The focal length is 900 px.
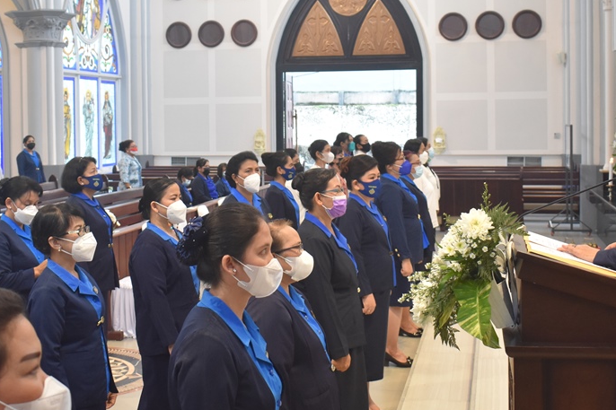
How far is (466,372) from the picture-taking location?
691 cm

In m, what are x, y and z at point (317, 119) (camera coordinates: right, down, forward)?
(0.22, -2.00, 21.11)

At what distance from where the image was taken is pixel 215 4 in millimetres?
20318

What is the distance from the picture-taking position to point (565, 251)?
3301 mm

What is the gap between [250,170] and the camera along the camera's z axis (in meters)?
7.71

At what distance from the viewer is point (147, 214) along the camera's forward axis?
5125mm

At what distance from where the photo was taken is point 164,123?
20.7m

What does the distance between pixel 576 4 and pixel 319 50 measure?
18.9ft

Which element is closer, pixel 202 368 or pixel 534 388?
pixel 202 368

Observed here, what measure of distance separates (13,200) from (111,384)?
179 cm

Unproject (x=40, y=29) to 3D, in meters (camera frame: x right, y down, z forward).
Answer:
(-4.96, -3.27, 16.36)

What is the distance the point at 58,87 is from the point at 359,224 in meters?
12.4

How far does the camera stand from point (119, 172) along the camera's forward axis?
16.4m

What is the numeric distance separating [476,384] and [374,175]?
1.67 metres

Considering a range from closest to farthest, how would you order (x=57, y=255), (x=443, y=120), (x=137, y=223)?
(x=57, y=255) < (x=137, y=223) < (x=443, y=120)

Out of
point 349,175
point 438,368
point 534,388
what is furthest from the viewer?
point 438,368

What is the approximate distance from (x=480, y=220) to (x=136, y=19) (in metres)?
18.0

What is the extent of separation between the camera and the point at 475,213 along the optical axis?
137 inches

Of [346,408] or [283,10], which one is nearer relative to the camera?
[346,408]

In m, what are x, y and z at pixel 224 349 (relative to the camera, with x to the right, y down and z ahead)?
(-0.24, 0.41, 2.59)

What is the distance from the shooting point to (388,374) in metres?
7.03

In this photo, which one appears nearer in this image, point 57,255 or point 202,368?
point 202,368

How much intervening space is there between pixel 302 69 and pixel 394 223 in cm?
1373
